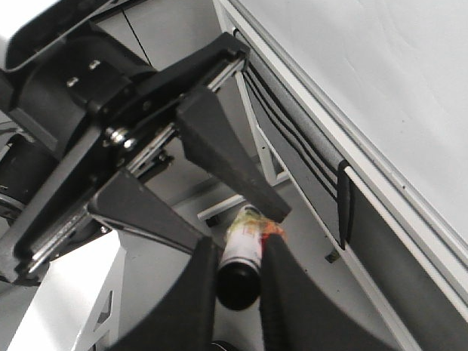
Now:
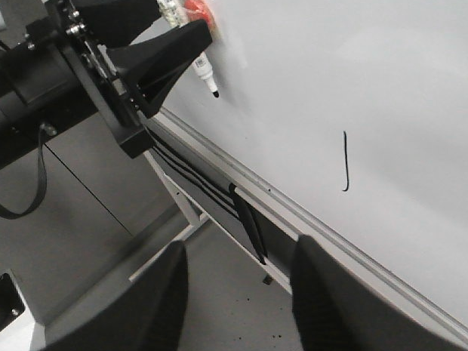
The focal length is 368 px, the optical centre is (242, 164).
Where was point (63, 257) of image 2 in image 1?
hidden
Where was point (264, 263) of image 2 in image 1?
[343, 248]
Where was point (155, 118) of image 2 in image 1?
[275, 67]
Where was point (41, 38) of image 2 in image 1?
moved
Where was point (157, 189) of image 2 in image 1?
[243, 137]
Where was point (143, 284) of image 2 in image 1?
on the gripper
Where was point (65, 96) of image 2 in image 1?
moved
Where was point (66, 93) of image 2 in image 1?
moved
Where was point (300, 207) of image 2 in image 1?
[445, 222]
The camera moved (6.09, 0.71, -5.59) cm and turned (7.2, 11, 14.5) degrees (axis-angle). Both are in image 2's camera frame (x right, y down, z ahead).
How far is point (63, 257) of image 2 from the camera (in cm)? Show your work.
In image 1: hidden, so can't triangulate
Estimated depth ~ 123.7 cm
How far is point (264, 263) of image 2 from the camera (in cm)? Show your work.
In image 1: (343, 248)
Lens distortion: small
Corrected for the turn = (343, 248) rotated by (-7.2, -11, -14.5) degrees = (296, 274)
Shift in x = 296 - 264 = 32 px
Pixels from centre = 296 - 242 = 54 px
Depth = (focal length * move right - pixels from centre * move ahead) / shift = (368 * 6.09 - 54 * (-5.59)) / 32 = (2241.12 - (-301.86)) / 32 = 2542.98 / 32 = 79.5 cm
